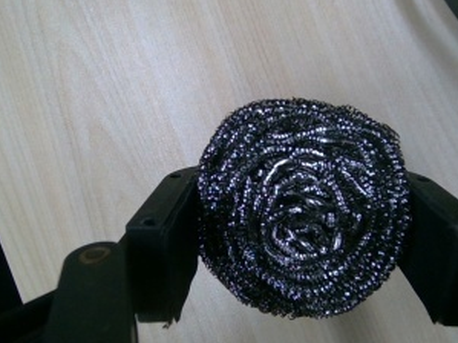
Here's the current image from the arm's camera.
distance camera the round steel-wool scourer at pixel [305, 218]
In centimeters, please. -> approx. 6.5 centimeters
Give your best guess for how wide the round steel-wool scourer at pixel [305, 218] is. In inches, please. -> approx. 1.7 inches
